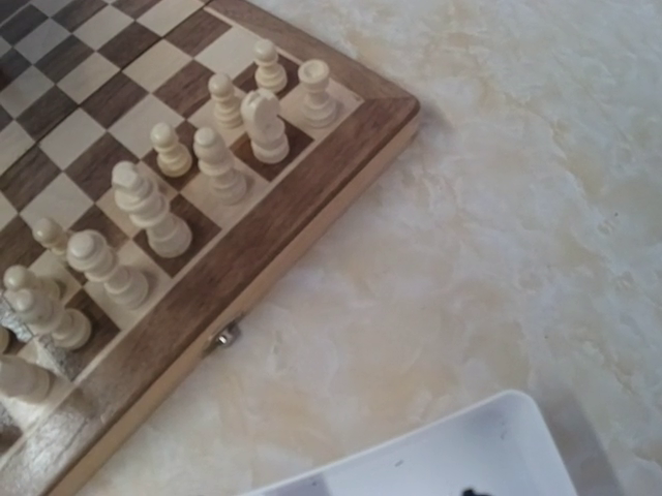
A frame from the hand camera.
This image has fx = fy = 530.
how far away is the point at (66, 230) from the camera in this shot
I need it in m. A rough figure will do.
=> Maybe 0.23 metres.
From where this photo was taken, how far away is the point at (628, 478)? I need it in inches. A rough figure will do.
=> 8 inches.
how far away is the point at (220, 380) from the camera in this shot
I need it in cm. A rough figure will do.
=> I'd estimate 23 centimetres.
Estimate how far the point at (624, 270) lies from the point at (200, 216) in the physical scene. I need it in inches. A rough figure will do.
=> They're about 8 inches apart.
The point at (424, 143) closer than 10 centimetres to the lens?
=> no
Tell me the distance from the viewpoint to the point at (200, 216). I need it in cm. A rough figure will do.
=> Around 23 centimetres.
